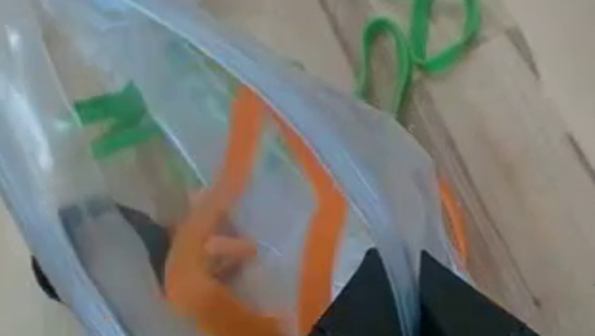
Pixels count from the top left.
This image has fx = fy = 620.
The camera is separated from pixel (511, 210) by 20.6 cm.
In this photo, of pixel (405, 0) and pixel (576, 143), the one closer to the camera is pixel (576, 143).
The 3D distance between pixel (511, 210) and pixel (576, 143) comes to 3.2 cm.
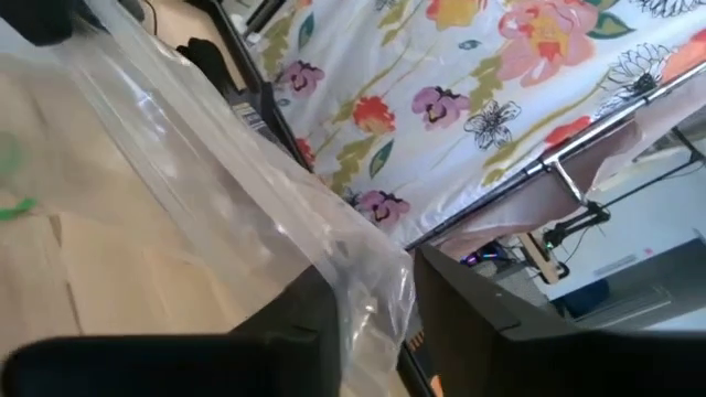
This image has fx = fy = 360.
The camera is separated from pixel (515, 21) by 105.3 cm.
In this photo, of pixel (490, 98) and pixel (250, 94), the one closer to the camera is pixel (250, 94).
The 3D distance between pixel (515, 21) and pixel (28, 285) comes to 122.6 cm.
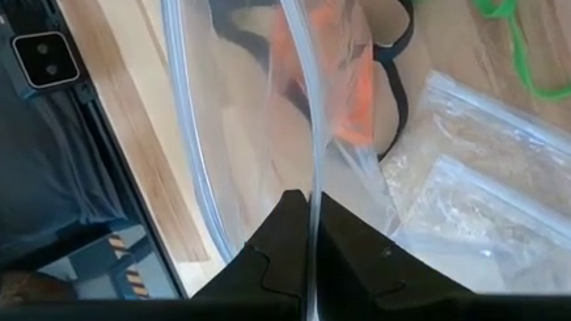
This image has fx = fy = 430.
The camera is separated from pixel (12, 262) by 68.5 cm.
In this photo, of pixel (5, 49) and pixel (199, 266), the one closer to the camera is pixel (5, 49).
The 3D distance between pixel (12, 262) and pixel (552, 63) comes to 77.9 cm.
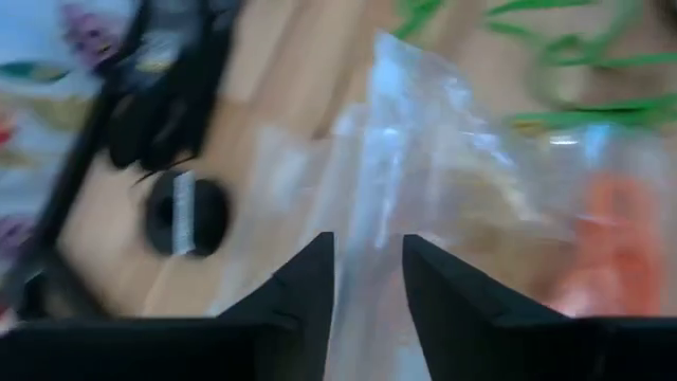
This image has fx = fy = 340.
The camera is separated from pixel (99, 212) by 35.5 cm.
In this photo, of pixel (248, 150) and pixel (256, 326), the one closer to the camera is pixel (256, 326).
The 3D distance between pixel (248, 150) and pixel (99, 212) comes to 20.0 cm.
